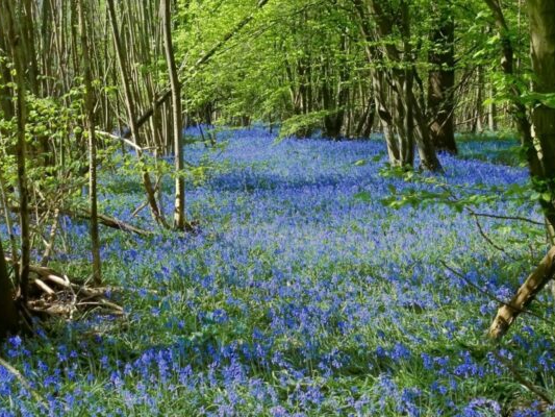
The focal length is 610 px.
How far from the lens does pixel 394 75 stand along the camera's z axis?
481 inches

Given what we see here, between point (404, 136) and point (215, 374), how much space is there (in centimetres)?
933

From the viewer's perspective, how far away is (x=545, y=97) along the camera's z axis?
118 inches

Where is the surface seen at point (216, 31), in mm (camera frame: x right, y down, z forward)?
(-1179, -3388, 11645)

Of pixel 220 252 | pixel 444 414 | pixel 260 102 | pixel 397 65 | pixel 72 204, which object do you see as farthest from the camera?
pixel 260 102

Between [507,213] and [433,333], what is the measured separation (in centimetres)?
456

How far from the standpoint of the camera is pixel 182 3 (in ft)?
49.6

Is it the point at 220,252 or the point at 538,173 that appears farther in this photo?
the point at 220,252

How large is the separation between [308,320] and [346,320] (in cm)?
28

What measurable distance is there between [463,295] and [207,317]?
2097 millimetres

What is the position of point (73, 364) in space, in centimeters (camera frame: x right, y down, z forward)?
(-129, 99, 385)

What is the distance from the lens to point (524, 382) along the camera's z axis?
10.0ft

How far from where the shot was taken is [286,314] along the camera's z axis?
473cm

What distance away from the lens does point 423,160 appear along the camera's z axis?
41.3 feet

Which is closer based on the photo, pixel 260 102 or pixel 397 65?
pixel 397 65

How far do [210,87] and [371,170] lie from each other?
4586 millimetres

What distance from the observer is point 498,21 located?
361 centimetres

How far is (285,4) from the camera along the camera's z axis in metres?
11.7

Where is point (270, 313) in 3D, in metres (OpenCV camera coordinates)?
(-0.06, 0.82, 4.75)

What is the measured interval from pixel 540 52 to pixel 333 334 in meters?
2.27

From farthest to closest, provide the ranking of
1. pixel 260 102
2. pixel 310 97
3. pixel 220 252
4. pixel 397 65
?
pixel 260 102 → pixel 310 97 → pixel 397 65 → pixel 220 252

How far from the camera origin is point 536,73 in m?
3.56

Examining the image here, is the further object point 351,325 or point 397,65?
point 397,65
